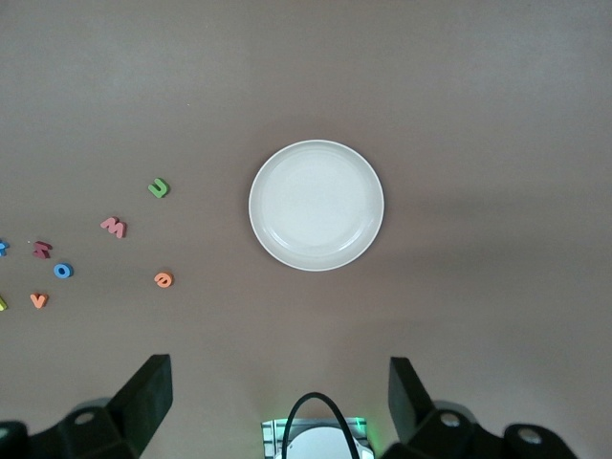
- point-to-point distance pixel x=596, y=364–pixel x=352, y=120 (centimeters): 61.1
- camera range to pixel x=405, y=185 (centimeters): 55.9
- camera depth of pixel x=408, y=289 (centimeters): 61.0
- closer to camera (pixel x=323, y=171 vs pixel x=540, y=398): pixel x=323, y=171
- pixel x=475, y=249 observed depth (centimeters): 58.9
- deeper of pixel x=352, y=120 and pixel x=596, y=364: pixel x=596, y=364
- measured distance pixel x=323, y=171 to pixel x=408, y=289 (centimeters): 24.1
